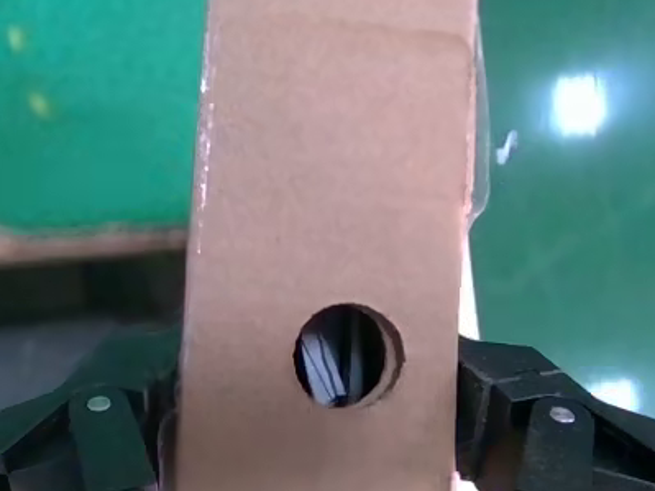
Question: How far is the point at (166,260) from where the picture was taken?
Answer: The distance between the lens and the point at (166,260) is 0.589 m.

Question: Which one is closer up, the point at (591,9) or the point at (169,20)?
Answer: In this photo, of the point at (591,9) and the point at (169,20), the one closer to the camera is the point at (169,20).

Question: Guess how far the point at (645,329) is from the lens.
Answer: The point at (645,329) is at a depth of 0.712 m.

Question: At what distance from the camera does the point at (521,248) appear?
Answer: From the lens, the point at (521,248) is about 0.667 m away.

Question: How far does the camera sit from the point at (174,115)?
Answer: The estimated depth of the point at (174,115) from the camera is 0.559 m.

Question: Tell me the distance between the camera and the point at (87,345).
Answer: The camera is separated from the point at (87,345) by 0.567 m.

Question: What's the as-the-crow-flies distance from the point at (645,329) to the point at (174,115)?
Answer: Measured in 3D, the distance from the point at (645,329) to the point at (174,115) is 0.488 m.

